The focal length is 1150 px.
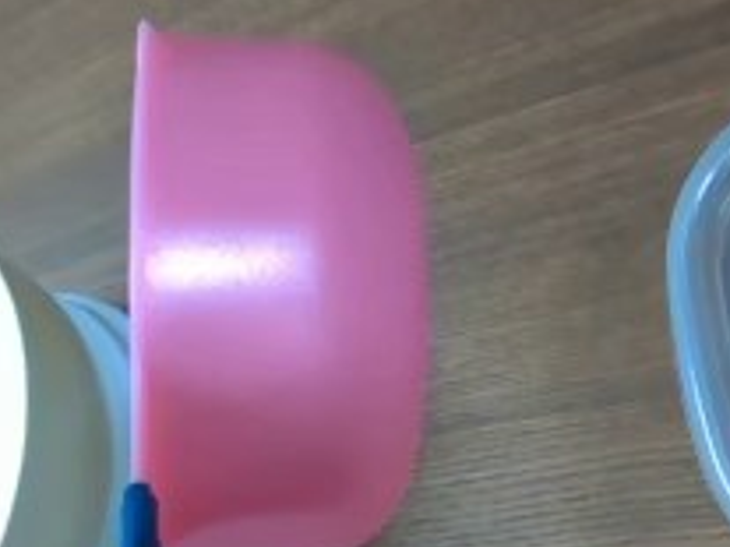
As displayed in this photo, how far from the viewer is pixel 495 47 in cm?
39.5

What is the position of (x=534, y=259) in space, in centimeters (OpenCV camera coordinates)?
(5.0, -0.4, 36.6)

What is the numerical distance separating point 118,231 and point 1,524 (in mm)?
178

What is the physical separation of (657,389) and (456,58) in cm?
13.4

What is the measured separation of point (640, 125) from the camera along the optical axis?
14.26 inches

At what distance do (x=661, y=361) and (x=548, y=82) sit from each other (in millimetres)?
99

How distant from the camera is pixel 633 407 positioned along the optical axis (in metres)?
0.338

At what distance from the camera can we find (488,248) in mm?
374

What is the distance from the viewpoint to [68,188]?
480 millimetres

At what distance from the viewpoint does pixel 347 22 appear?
430 mm

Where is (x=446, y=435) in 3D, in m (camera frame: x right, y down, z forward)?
(0.024, 0.051, 0.362)

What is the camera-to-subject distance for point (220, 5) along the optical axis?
46.6 centimetres

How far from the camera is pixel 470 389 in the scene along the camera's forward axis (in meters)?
0.362

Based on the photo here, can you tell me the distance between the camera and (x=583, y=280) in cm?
35.6

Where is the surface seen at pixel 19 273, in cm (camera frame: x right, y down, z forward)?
(-10.7, 0.0, 34.4)
